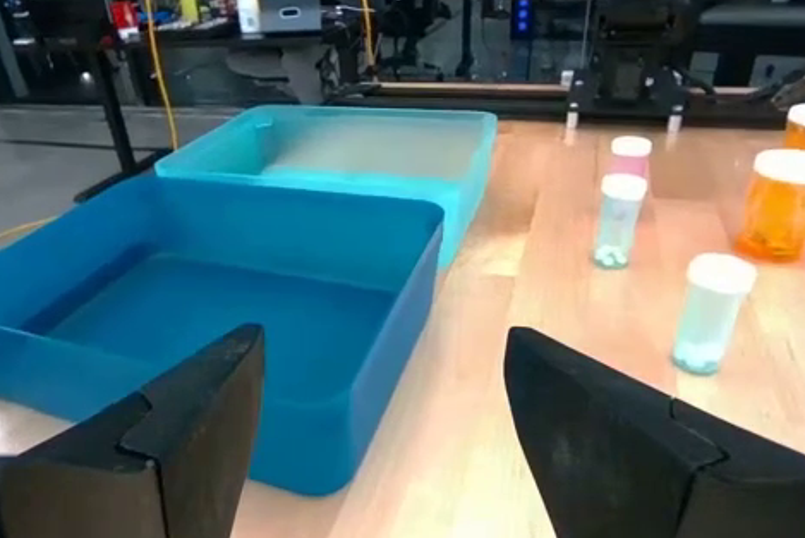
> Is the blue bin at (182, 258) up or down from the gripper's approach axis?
down
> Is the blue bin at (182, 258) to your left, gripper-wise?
yes
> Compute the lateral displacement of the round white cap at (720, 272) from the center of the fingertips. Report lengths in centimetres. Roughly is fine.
right by 18 cm
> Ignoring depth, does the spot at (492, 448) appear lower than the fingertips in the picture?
yes
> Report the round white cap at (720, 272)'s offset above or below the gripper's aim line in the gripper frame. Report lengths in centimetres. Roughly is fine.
down by 4 cm
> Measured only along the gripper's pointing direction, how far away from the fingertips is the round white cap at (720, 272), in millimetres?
159 mm
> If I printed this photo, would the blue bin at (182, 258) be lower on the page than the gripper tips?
no
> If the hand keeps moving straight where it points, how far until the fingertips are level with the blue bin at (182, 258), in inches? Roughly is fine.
13 in
